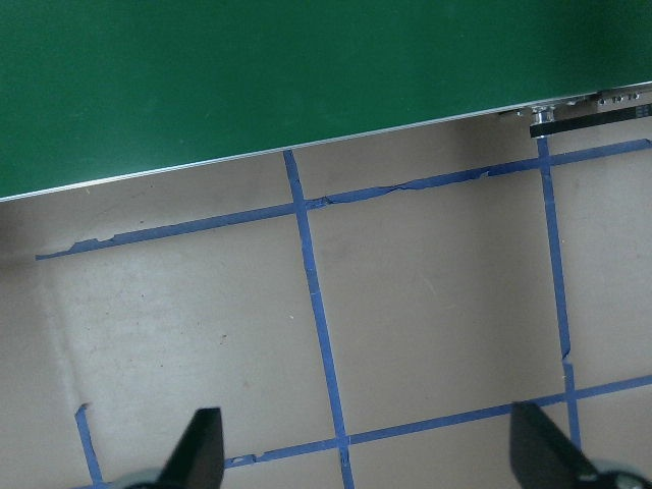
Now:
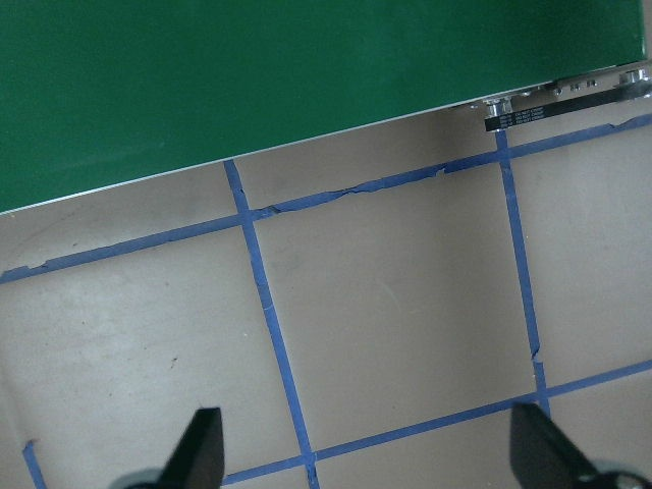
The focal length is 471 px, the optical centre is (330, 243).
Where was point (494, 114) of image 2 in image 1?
[539, 122]
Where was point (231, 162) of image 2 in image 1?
[290, 154]
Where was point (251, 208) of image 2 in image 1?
[305, 198]
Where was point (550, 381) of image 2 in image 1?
[579, 383]
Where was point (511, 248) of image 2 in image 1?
[548, 250]
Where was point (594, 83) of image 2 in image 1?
[635, 96]
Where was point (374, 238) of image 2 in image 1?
[418, 234]
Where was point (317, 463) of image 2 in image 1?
[350, 446]
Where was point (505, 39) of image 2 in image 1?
[556, 51]
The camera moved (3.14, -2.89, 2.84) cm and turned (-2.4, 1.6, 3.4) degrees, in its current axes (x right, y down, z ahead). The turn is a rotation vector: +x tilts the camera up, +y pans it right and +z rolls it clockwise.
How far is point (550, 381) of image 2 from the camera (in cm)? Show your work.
In image 1: (579, 383)
Lens distortion: small
Corrected for the turn = (579, 383) rotated by (2.4, -1.6, -3.4) degrees = (567, 346)
Parallax in y = 346 − 381 = -35 px
Pixels from centre = 346 − 243 = 103 px
Depth = (focal length × move down − pixels from centre × move ahead) / parallax = (471 × (-2.89) − 103 × 2.84) / (-35) = (-1361.19 − 292.52) / (-35) = -1653.71 / (-35) = 47.2 cm
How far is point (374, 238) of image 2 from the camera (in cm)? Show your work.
In image 1: (418, 234)
Lens distortion: small
Corrected for the turn = (418, 234) rotated by (2.4, -1.6, -3.4) degrees = (403, 210)
Parallax in x = 403 − 374 = 29 px
Pixels from centre = 403 − 330 = 73 px
Depth = (focal length × move right − pixels from centre × move ahead) / parallax = (471 × 3.14 − 73 × 2.84) / 29 = (1478.94 − 207.32) / 29 = 1271.62 / 29 = 43.8 cm
